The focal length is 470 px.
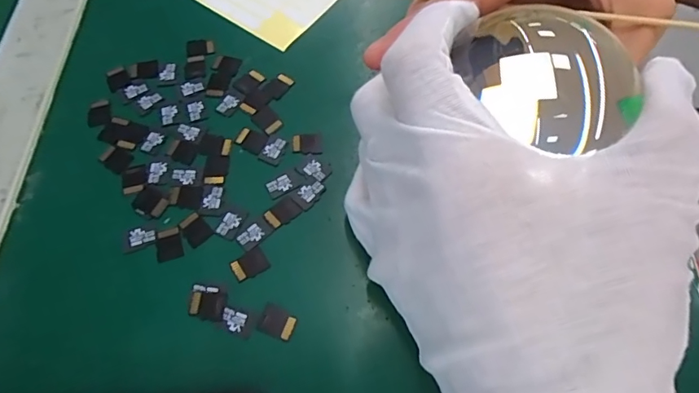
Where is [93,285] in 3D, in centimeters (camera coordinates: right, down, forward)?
(-10.6, 3.7, 19.5)

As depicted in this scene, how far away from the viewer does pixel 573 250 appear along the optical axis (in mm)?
128

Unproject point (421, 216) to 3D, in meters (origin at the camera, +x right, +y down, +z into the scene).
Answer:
(0.022, 0.006, 0.142)

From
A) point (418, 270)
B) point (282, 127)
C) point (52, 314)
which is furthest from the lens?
point (282, 127)

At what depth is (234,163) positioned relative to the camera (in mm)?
224

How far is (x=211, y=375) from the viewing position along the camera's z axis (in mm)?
180

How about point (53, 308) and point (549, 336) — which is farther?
point (53, 308)

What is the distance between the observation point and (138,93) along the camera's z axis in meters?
0.243

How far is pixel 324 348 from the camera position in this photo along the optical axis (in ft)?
0.612

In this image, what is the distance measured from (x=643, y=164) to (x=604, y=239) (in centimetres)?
2.7

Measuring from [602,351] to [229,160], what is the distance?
169 mm

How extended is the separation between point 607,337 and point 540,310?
0.70 inches

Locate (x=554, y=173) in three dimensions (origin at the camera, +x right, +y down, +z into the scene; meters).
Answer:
(0.059, -0.007, 0.137)

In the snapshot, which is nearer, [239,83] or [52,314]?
[52,314]

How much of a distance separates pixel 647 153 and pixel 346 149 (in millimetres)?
125

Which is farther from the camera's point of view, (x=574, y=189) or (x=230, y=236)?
(x=230, y=236)

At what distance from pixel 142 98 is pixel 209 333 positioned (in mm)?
128

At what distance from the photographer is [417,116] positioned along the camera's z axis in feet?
0.464

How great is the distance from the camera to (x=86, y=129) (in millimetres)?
235

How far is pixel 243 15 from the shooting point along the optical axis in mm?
267

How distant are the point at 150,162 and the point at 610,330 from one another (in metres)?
0.198

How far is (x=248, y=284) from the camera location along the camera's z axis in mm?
198

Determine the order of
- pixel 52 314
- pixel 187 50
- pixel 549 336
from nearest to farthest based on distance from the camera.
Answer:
pixel 549 336 < pixel 52 314 < pixel 187 50
